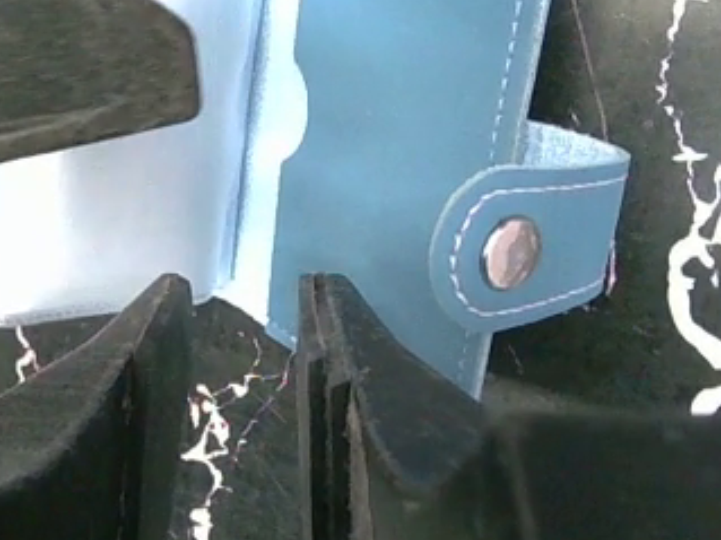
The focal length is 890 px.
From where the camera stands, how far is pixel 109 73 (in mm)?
102

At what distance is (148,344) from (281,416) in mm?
118

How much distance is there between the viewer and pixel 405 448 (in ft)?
0.252

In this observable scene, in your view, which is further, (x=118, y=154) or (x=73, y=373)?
(x=118, y=154)

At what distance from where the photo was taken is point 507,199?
0.434 feet

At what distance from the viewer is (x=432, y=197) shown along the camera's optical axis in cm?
14.2

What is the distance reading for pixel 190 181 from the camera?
0.164m

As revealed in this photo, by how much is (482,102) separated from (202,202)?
0.194 feet

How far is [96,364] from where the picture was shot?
0.325 feet

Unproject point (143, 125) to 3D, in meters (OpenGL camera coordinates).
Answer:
(-0.027, 0.018, -0.106)

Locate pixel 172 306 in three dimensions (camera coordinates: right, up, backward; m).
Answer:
(-0.027, -0.005, -0.128)

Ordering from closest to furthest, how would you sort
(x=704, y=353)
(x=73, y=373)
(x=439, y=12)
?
(x=73, y=373), (x=439, y=12), (x=704, y=353)

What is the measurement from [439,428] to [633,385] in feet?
0.380

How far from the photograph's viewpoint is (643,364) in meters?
0.187

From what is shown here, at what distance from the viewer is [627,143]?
17.6 centimetres

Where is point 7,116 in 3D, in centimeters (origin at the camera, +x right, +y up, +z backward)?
(-4.1, 1.8, -9.8)

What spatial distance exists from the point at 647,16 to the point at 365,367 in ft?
0.339

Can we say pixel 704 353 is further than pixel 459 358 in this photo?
Yes

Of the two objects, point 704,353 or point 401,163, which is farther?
point 704,353

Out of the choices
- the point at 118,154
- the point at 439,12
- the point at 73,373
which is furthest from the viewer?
the point at 118,154

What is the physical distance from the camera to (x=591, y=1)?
17.0 centimetres

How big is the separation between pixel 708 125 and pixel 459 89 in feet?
0.197
